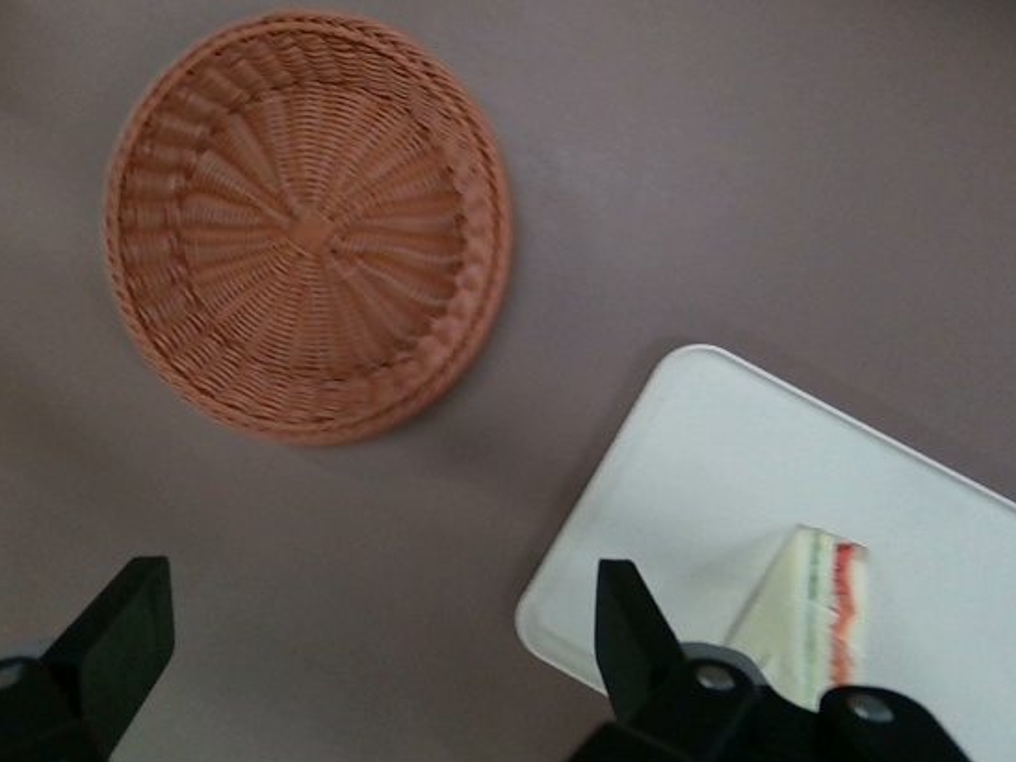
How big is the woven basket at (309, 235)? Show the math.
True span ≈ 29.0 cm
Edge pixels: (308, 13), (308, 443)
Span in the image = 443 - 13 = 430 px
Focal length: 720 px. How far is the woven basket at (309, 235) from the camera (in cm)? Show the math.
Distance = focal length · true span / span in the image = 720 · 29.0 / 430 = 48.6 cm
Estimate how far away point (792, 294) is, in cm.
49.7
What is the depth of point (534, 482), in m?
0.54
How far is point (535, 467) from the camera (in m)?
0.54
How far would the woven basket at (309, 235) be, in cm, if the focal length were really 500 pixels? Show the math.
Distance = focal length · true span / span in the image = 500 · 29.0 / 430 = 33.7 cm
